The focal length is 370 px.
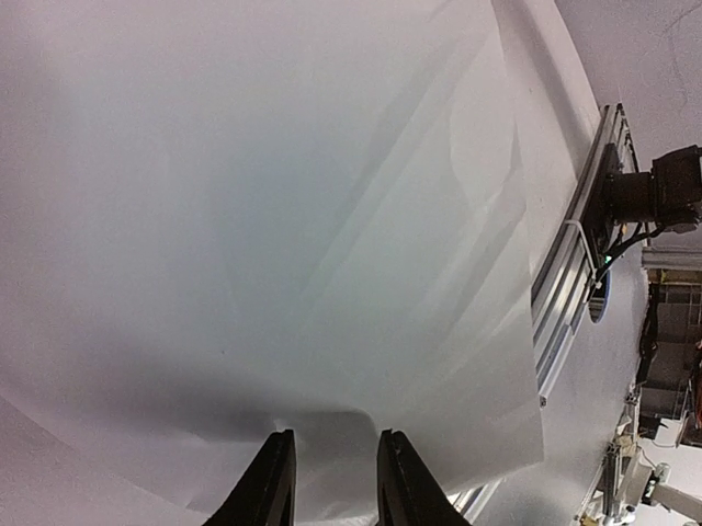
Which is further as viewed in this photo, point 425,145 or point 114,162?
point 425,145

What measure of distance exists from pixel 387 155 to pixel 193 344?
0.457 ft

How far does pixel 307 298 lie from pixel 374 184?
71 mm

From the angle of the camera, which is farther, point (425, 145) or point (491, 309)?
point (491, 309)

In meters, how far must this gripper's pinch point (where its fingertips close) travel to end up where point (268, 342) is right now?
0.078

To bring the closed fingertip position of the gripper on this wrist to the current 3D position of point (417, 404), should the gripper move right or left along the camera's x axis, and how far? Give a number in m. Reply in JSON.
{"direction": "right", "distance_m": 0.046}

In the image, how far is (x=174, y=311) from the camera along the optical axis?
0.140 meters

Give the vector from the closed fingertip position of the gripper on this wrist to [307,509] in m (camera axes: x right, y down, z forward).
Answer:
(-0.019, 0.087, 0.079)

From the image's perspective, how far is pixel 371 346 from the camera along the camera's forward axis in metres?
0.195

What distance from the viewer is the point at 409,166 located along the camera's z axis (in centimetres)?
21.1

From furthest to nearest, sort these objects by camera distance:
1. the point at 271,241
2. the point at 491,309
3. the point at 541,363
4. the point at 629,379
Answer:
the point at 629,379
the point at 541,363
the point at 491,309
the point at 271,241

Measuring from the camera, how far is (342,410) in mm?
185

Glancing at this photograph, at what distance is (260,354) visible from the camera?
0.526 ft

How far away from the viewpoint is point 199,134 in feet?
0.473

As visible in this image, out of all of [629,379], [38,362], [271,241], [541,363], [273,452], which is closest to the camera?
[273,452]

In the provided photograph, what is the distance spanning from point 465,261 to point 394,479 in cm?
18.5

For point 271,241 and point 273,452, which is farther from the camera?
point 271,241

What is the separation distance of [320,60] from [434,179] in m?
0.099

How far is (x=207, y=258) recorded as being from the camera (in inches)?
5.85

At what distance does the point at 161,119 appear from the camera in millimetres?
134

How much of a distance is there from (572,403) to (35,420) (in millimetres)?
477

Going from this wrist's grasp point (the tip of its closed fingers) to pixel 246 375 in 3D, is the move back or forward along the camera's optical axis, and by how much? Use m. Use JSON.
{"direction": "forward", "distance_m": 0.063}

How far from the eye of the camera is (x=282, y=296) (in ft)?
0.550

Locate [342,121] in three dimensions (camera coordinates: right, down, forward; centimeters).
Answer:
(0.1, -7.0, 18.4)

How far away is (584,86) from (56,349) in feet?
1.972

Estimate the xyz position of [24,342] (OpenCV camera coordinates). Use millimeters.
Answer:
(-122, 33, 105)

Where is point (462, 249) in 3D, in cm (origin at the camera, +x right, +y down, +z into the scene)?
(7.9, -0.5, 23.7)
